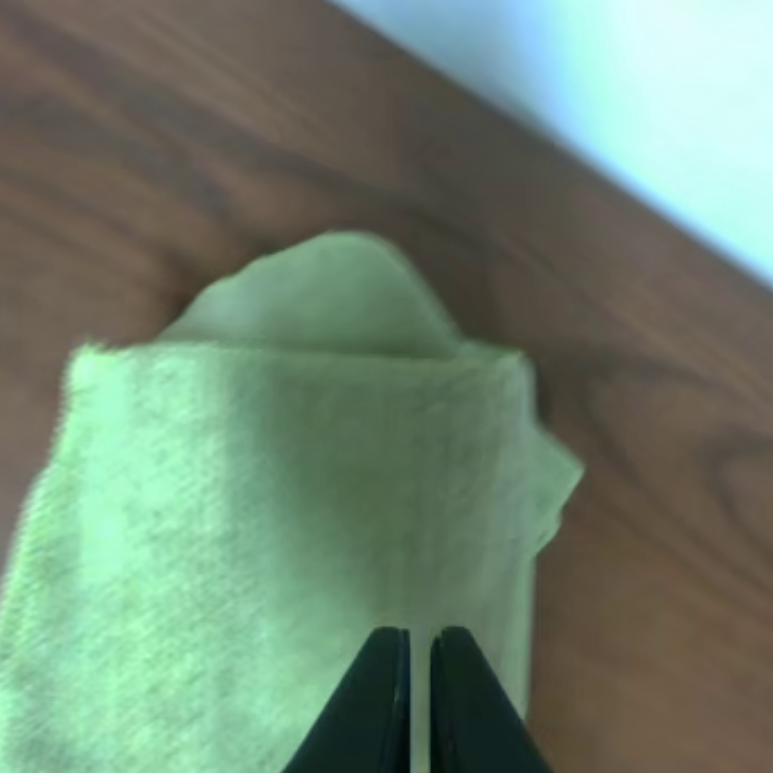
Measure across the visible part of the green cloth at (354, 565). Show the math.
True size: about 15.3 cm
Endpoints: (33, 488), (530, 607)
Size in the image = sqrt((530 - 33)^2 + (607 - 488)^2) = 511 px
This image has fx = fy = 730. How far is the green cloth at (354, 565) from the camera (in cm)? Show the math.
Distance from the camera = focal length * true size / size in the image = 730 * 15.3 / 511 = 21.9 cm
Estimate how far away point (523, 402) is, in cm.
22.7
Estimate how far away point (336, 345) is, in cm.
21.4
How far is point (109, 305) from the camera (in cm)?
27.7
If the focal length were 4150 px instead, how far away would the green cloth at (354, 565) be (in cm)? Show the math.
Distance from the camera = focal length * true size / size in the image = 4150 * 15.3 / 511 = 124.3 cm
